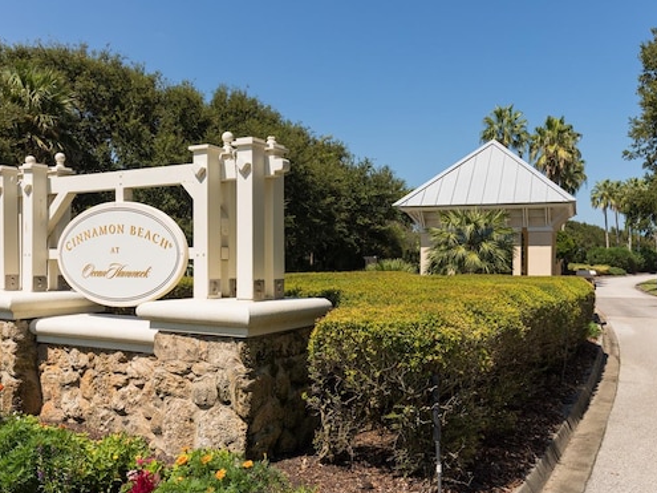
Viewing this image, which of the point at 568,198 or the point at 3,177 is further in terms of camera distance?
the point at 568,198

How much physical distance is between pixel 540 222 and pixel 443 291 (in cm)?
1179

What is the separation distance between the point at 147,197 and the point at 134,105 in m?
4.61

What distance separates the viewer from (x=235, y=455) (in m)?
3.79

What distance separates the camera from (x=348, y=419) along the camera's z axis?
3919 millimetres

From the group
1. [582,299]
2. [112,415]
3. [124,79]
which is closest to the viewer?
[112,415]

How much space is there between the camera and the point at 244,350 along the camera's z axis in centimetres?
401

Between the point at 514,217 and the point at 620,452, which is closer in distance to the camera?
the point at 620,452

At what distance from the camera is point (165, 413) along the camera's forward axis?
4.42m

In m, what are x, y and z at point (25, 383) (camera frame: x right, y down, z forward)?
(-2.95, 1.34, 5.49)

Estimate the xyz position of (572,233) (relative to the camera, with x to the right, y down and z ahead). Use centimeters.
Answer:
(2728, -149, 5995)

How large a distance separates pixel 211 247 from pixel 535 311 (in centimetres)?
318

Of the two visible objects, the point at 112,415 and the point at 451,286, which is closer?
the point at 112,415

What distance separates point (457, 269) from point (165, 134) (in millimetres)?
15037

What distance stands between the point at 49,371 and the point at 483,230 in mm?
9897

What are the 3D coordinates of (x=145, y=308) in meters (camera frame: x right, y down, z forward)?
(-1.47, 0.50, 4.50)

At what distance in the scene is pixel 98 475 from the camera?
3735 mm

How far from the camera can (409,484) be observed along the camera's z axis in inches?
146

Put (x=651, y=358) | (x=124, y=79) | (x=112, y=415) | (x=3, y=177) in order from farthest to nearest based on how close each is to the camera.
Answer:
(x=124, y=79) > (x=651, y=358) > (x=3, y=177) > (x=112, y=415)

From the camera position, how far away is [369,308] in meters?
4.05

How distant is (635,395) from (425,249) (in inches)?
373

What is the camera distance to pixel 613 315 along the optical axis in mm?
17629

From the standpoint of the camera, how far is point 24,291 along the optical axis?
19.3ft
